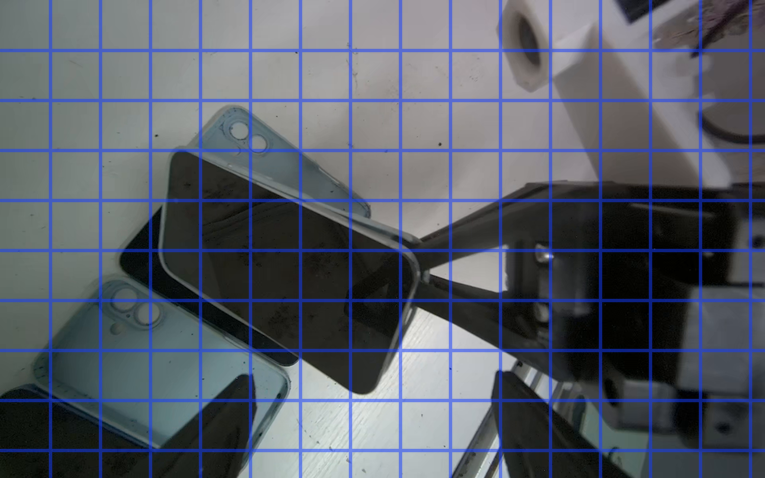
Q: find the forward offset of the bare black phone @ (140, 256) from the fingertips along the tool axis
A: approximately 108 millimetres
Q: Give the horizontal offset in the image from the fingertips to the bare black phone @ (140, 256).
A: left 168 millimetres
